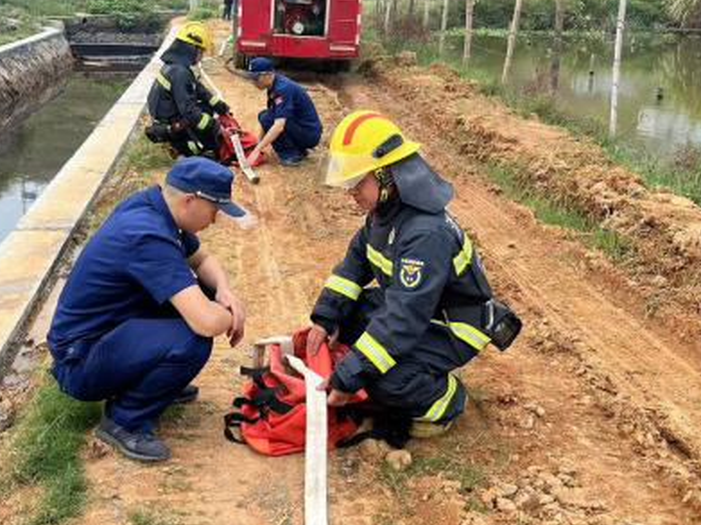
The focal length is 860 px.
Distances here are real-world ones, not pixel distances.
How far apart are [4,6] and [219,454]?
2617cm

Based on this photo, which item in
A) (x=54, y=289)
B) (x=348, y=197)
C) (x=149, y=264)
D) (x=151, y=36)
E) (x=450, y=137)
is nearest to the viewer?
(x=149, y=264)

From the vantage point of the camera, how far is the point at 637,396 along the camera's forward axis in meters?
4.55

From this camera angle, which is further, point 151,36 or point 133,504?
point 151,36

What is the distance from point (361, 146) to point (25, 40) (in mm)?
16592

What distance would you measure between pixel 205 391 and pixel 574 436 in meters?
1.83

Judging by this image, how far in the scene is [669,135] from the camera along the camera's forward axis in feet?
37.9

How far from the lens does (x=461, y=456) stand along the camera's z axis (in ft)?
12.9

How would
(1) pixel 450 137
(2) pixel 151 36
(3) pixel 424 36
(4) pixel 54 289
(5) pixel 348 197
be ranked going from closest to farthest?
1. (4) pixel 54 289
2. (5) pixel 348 197
3. (1) pixel 450 137
4. (3) pixel 424 36
5. (2) pixel 151 36

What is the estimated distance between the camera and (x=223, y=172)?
3505 millimetres

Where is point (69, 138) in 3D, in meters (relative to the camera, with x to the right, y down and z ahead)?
(-4.44, -1.95, 13.38)

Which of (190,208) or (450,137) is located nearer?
(190,208)

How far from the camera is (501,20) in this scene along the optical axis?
2521 cm

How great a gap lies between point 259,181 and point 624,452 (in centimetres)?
511

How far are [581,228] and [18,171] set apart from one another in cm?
769

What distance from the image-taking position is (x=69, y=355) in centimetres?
368

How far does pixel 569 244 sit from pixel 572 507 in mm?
3490

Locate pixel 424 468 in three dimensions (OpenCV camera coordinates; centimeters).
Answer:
(32, 89, 382)

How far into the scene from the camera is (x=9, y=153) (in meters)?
12.4

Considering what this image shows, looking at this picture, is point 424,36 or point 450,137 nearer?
point 450,137

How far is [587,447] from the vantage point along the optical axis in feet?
13.4

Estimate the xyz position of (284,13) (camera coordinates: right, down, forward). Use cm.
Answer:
(-112, -419, 1432)

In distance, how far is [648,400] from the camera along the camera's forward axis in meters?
4.52
